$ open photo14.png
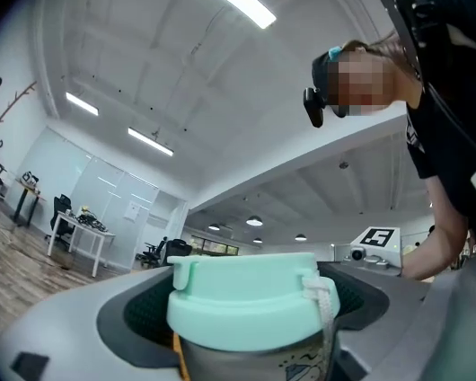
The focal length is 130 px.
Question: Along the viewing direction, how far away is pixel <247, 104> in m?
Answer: 2.63 m

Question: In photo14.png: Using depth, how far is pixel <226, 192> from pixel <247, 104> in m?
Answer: 1.90 m

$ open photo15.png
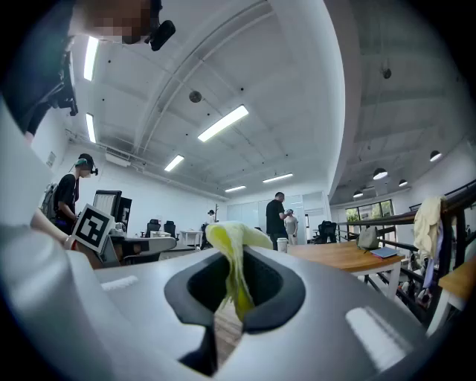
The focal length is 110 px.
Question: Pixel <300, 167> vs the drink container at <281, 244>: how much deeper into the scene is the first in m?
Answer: 3.81 m

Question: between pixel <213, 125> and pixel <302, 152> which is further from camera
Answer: pixel <302, 152>

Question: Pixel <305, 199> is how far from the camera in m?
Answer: 4.59 m

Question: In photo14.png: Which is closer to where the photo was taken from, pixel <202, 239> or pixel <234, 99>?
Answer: pixel <234, 99>

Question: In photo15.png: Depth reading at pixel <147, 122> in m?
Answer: 2.23 m

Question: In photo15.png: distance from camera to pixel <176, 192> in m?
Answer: 4.99 m

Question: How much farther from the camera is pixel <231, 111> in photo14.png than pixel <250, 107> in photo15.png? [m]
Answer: 0.45 m

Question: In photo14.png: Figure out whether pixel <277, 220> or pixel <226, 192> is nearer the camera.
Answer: pixel <226, 192>

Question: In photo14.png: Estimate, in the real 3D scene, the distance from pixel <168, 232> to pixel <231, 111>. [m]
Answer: 3.87 m

